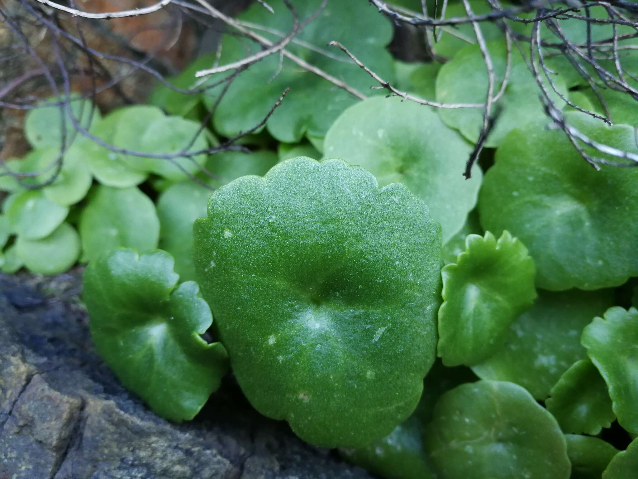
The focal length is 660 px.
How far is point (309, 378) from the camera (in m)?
0.102
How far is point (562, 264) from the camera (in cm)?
11.3
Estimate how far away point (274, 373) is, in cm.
10.4
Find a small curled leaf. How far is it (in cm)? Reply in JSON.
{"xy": [153, 331], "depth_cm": 11.2}
